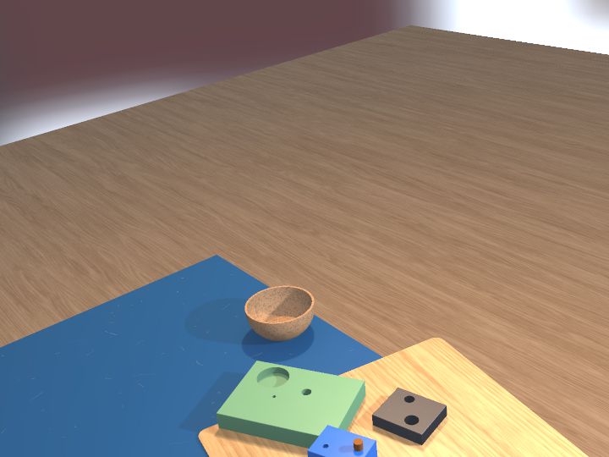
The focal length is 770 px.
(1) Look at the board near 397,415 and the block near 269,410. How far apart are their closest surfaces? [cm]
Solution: Approximately 3cm.
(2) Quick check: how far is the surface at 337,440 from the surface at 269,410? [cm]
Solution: Approximately 13cm.
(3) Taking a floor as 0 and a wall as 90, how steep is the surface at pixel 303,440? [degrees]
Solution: Approximately 90°.
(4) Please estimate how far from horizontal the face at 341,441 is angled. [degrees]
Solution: Approximately 0°.
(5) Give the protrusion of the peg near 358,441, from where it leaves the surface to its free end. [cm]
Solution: Approximately 1cm.
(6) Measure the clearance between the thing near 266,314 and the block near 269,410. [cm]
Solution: Approximately 6cm.
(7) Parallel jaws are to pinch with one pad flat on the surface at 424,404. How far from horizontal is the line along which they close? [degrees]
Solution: Approximately 90°.
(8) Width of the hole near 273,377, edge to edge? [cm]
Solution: Approximately 4cm.
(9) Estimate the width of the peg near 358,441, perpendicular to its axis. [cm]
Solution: Approximately 1cm.
